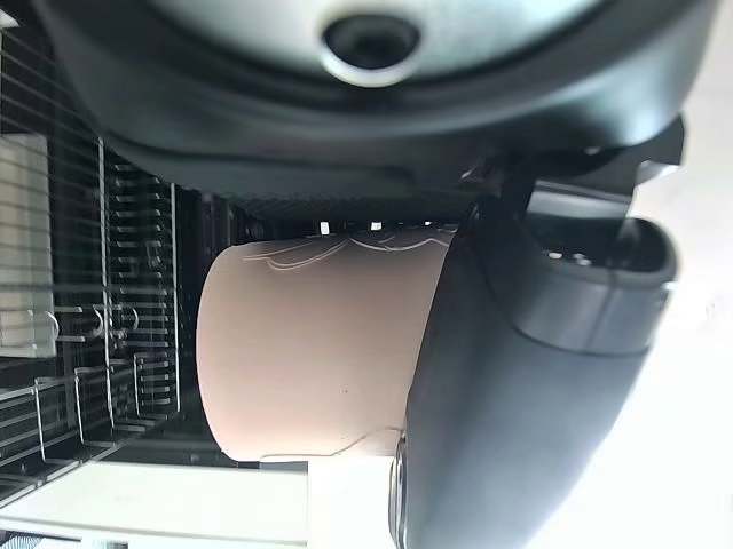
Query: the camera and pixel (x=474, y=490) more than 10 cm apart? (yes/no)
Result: no
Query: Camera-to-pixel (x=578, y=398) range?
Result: 6.3 cm or so.
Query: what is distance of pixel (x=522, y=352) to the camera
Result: 6.0 cm or so.
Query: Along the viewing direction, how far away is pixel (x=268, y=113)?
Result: 4.7 cm or so.
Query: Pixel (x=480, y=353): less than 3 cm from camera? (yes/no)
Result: no
